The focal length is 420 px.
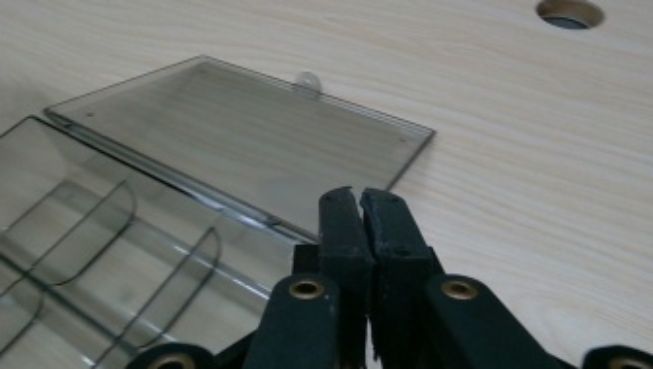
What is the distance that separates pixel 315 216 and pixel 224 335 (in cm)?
7.4

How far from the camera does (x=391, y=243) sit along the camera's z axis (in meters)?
0.08

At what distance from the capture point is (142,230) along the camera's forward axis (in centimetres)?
22.1

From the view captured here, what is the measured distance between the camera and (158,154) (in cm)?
25.8

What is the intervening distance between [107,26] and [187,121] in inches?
6.21

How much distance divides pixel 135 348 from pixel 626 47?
14.11 inches

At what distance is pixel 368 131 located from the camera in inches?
10.23

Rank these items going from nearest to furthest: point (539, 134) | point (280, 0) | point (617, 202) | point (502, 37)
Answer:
point (617, 202), point (539, 134), point (502, 37), point (280, 0)

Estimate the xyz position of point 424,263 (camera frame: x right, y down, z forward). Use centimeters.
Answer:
(1.8, 1.4, 7.6)

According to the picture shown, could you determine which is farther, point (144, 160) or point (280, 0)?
point (280, 0)

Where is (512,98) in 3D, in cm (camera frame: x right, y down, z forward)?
(11.8, -5.5, 27.2)

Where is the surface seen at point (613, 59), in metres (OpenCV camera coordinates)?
(0.196, -0.086, 0.291)

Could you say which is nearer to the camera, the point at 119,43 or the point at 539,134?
the point at 539,134

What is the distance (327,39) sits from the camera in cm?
32.5

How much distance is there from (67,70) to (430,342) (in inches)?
13.77

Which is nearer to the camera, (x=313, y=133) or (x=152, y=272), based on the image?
(x=152, y=272)

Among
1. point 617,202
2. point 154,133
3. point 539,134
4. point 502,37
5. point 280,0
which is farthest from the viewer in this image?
point 280,0

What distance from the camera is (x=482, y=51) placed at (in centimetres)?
30.5

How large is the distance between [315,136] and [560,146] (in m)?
0.14

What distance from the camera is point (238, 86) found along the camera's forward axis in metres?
0.30

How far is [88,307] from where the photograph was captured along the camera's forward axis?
195 millimetres

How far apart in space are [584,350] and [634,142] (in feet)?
0.44

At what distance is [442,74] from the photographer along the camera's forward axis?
29.1 cm
